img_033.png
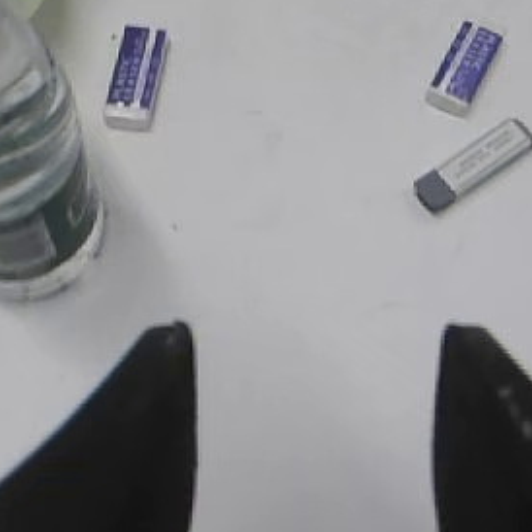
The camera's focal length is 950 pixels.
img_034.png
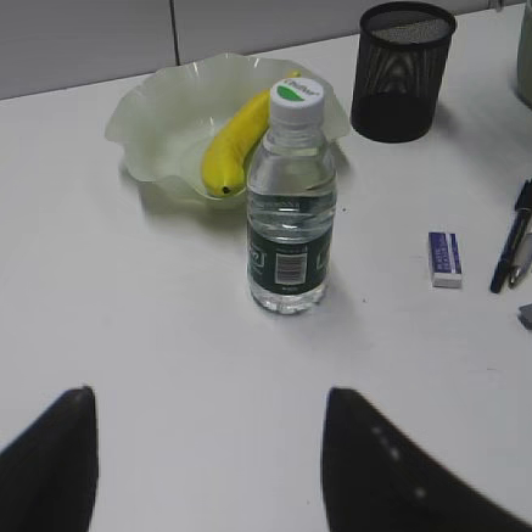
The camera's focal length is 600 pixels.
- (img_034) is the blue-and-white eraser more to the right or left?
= right
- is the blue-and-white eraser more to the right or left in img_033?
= left
